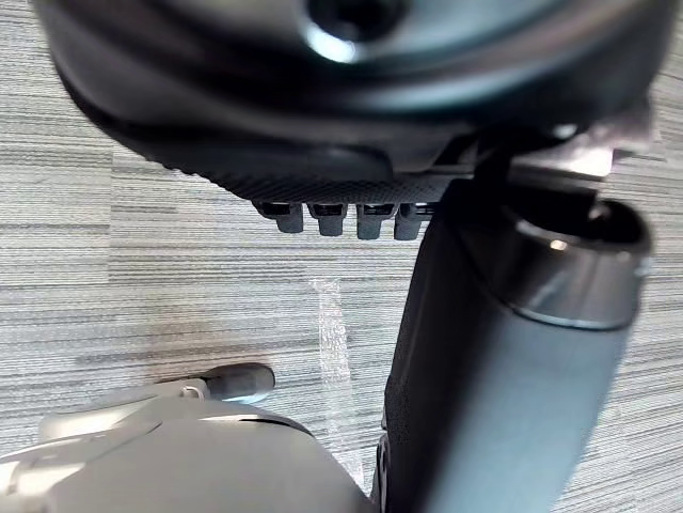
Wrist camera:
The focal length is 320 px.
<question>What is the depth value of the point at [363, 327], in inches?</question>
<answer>22.4 inches, roughly.</answer>
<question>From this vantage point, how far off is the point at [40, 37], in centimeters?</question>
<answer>Roughly 50.8 centimeters.</answer>
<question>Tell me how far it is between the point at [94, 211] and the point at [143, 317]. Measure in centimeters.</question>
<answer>Around 18.3 centimeters.</answer>
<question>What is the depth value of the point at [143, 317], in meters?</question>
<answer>The depth is 0.485 meters.</answer>
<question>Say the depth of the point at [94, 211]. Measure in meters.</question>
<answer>0.489 meters from the camera.</answer>
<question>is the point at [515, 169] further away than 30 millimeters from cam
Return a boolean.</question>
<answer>True</answer>
